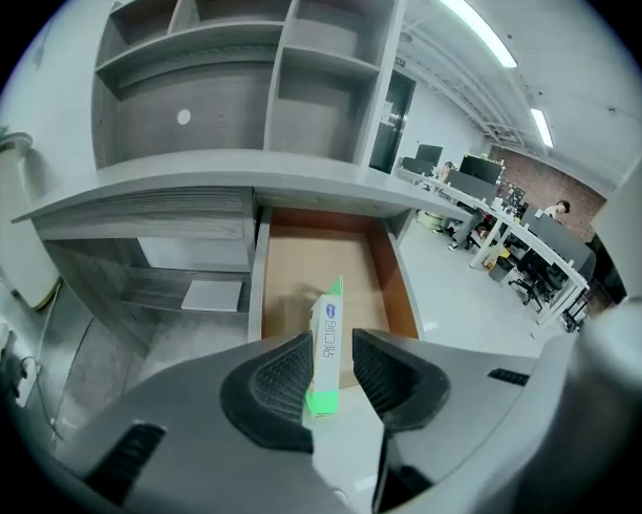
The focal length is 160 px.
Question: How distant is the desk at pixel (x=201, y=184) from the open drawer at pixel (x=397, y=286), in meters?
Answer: ~0.247 m

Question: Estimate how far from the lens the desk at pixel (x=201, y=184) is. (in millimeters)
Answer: ~102 mm

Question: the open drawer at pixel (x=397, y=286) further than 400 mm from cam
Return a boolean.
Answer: False

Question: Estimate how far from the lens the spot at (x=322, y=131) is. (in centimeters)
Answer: ~42.5 cm

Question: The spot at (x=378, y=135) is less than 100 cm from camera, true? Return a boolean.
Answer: False

